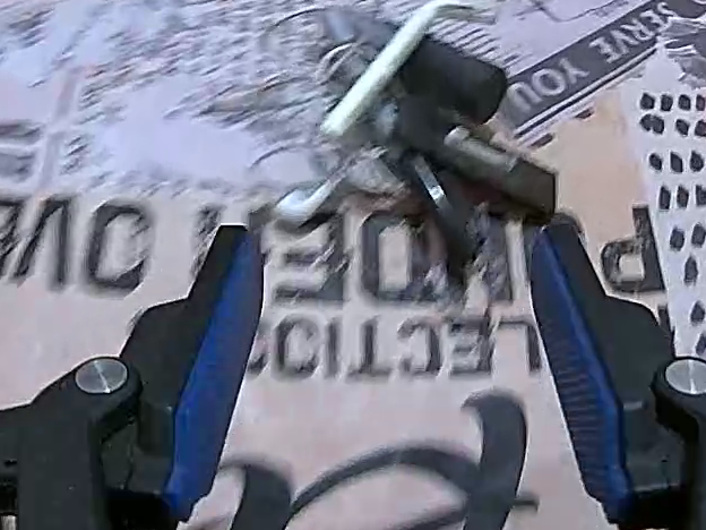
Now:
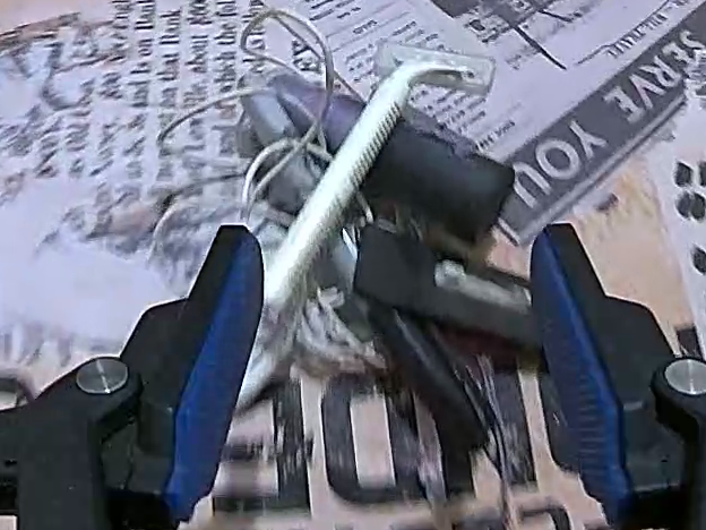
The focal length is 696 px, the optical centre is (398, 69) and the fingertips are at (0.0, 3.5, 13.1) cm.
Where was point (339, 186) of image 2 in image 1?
[384, 69]
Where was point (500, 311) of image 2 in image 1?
[493, 168]
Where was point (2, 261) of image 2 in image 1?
[135, 127]
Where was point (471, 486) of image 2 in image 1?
[465, 296]
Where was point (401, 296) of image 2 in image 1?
[424, 144]
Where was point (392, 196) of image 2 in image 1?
[421, 85]
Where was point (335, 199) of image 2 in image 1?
[376, 84]
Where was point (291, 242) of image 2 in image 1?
[342, 108]
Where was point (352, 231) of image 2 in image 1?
[391, 103]
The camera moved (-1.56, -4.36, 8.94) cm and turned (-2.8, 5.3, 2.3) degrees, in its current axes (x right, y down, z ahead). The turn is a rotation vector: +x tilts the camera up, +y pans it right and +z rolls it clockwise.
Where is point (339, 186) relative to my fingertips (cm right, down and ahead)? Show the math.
In image 1: (384, 69)
Lens distortion: small
Corrected for the turn = (384, 69) rotated by (2.8, -5.3, -2.3) degrees = (319, 37)
Disparity in y = 37 - 186 = -149 px
Pixels from centre = 37 - 69 = -32 px
Depth = (focal length * move down - pixels from centre * move ahead) / disparity = (696 * (-4.36) - (-32) * 8.94) / (-149) = (-3034.56 - (-286.08)) / (-149) = -2748.48 / (-149) = 18.4 cm
Right of the camera = (x - centre x) * depth / focal length = (339 - 398) * 18.4 / 696 = -1.6 cm
Down from the camera = (y - centre y) * depth / focal length = (186 - 69) * 18.4 / 696 = 3.1 cm
Offset = (right, down, depth) - fingertips = (-1.6, 3.1, 18.4) - (0.0, 3.5, 13.1) = (-1.6, -0.4, 5.3) cm
Between the fingers? no
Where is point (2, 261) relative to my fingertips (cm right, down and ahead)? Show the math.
In image 1: (135, 127)
Lens distortion: too large to triangulate
Depth ≈ 18.9 cm
Right of the camera ≈ -12.6 cm
Down from the camera ≈ 6.1 cm
Offset = (right, down, depth) - fingertips = (-12.6, 6.1, 18.9) - (0.0, 3.5, 13.1) = (-12.6, 2.6, 5.8) cm
Between the fingers? no
